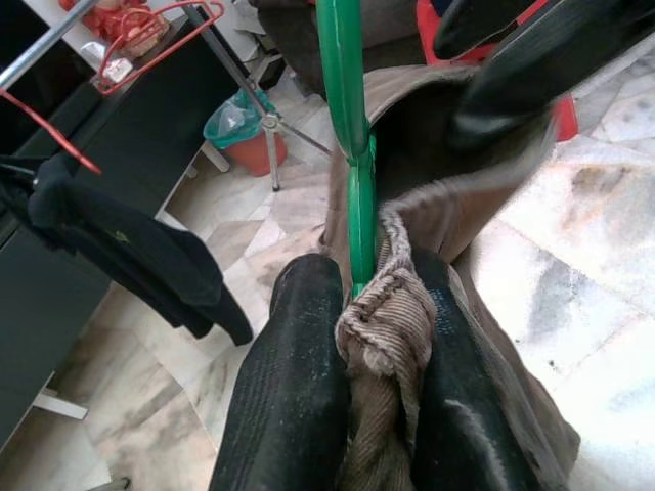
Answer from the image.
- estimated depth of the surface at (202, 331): 106.6 centimetres.
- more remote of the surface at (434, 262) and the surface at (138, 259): The surface at (138, 259).
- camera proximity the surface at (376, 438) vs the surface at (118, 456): The surface at (376, 438).
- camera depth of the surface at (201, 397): 113.5 centimetres.
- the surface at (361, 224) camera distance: 7.9 centimetres.
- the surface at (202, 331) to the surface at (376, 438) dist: 108.5 centimetres.
